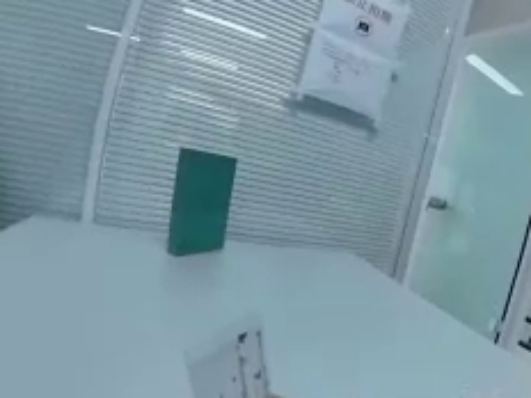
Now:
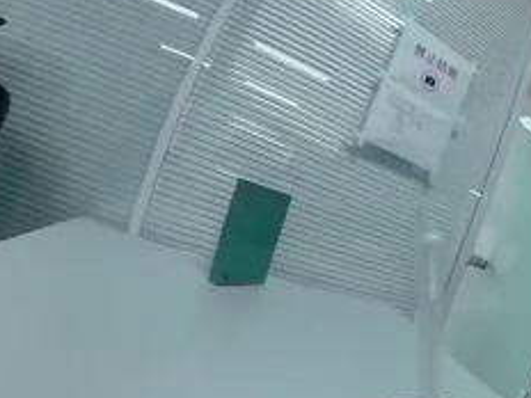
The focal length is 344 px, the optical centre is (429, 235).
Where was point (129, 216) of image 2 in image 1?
[80, 204]
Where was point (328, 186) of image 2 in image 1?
[273, 144]
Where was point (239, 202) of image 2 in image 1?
[185, 172]
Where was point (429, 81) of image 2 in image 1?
[362, 27]
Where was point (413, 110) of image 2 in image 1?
[349, 58]
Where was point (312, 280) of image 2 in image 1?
[268, 238]
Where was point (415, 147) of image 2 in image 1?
[355, 95]
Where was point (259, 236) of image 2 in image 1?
[210, 203]
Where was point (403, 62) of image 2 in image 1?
[334, 11]
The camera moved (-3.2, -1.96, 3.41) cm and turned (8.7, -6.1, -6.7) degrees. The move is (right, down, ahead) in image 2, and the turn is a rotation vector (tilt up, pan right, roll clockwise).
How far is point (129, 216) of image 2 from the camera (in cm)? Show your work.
Match in image 1: (80, 204)
Lens distortion: too large to triangulate
Depth by eye ≈ 80.1 cm
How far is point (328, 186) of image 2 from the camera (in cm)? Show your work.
Match in image 1: (273, 144)
Lens distortion: too large to triangulate
Depth by eye ≈ 109.6 cm
